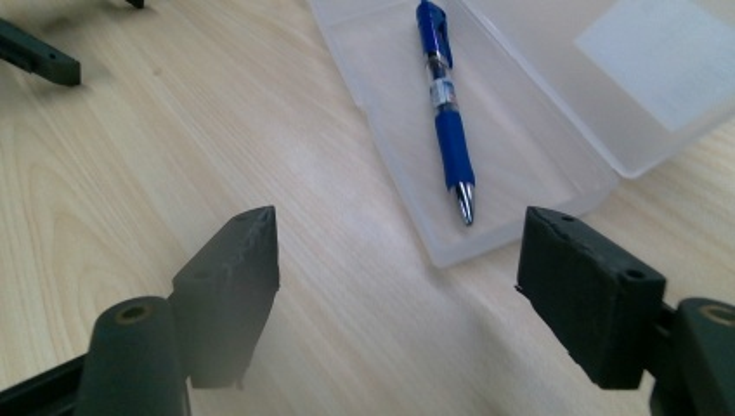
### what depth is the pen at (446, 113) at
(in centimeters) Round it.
17

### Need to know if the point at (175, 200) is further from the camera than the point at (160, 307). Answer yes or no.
Yes

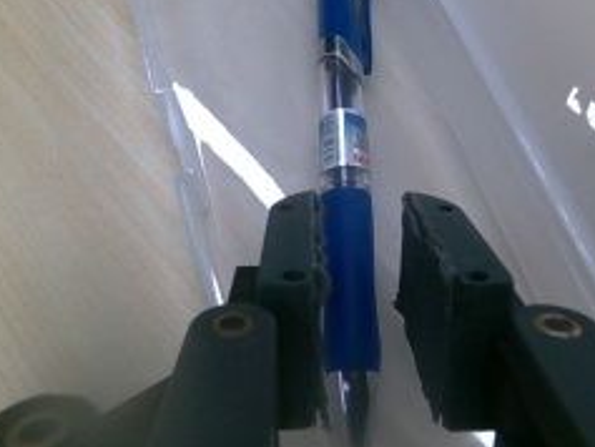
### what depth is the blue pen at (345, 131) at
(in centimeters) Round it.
11

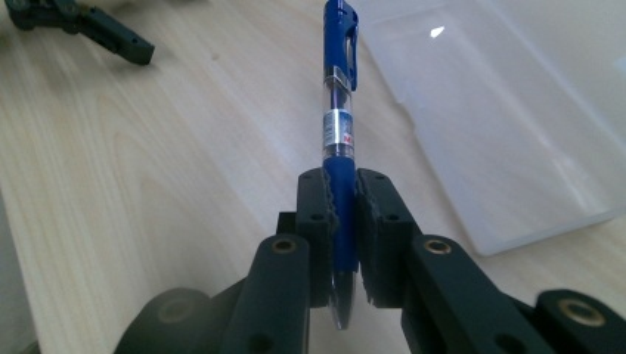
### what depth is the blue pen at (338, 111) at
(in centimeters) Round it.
11

